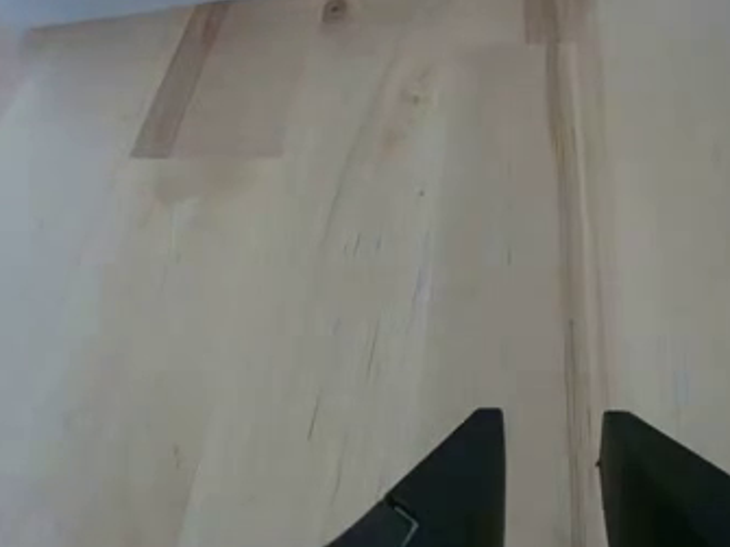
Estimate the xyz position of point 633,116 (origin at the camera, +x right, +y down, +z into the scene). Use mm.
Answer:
(75, -44, 190)

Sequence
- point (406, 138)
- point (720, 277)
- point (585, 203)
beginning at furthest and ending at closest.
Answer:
point (406, 138) → point (585, 203) → point (720, 277)

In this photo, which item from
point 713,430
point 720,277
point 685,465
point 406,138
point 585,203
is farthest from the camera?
point 406,138

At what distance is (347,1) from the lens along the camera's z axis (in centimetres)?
24.1

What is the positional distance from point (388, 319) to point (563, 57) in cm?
10.2

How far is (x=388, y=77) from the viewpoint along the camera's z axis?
0.708 feet

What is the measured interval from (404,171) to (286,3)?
8.8 centimetres

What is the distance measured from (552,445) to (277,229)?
9.0 centimetres

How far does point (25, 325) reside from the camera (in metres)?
0.184

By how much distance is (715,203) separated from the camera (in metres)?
0.167

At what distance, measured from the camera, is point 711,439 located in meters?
0.134

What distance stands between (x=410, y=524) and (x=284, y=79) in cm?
17.8

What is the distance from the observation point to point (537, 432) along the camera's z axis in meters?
0.143

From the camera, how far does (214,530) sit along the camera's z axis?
0.474 ft

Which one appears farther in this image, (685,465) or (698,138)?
(698,138)

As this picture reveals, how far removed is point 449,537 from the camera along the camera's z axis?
6.4 cm

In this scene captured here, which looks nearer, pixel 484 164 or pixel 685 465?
pixel 685 465

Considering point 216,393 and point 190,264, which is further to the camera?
point 190,264

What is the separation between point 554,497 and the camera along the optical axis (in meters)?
0.134

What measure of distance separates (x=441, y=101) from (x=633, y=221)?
68 mm

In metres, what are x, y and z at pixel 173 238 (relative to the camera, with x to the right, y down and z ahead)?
(-0.048, -0.009, 0.193)

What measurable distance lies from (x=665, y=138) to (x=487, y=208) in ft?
0.177

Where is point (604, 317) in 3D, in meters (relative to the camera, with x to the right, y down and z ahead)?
(0.055, 0.010, 0.155)
